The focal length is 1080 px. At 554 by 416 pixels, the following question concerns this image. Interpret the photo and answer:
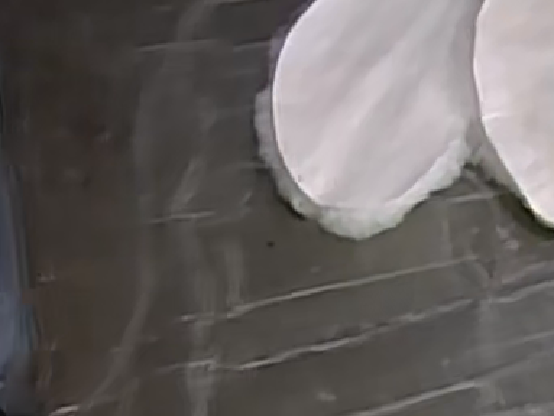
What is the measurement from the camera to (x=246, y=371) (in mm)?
454

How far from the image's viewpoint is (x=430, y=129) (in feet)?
1.684

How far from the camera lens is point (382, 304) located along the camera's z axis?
0.471 meters

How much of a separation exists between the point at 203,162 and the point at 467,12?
163mm

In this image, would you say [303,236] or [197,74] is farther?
[197,74]

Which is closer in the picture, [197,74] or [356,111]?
[356,111]

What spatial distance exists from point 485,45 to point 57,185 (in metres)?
0.224

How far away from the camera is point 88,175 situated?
0.533 metres

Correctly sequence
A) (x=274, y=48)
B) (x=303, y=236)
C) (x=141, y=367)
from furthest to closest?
(x=274, y=48) > (x=303, y=236) > (x=141, y=367)

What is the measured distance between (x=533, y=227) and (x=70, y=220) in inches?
8.45

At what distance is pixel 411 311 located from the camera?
0.467 metres

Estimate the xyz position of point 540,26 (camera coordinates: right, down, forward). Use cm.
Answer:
(14.0, -9.6, 56.7)

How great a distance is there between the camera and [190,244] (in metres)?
0.497

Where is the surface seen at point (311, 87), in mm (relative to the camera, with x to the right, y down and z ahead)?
(17, -60, 539)

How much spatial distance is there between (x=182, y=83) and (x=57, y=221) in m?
0.121

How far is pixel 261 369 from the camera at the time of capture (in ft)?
1.493

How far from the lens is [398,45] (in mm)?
559

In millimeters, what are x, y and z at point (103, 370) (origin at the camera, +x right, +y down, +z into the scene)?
(-71, 67, 455)

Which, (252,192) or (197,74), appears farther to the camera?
(197,74)

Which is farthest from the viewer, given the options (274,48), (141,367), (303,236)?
(274,48)

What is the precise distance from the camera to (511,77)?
1.759 ft

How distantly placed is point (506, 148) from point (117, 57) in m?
0.207

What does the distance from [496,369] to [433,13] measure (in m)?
0.218
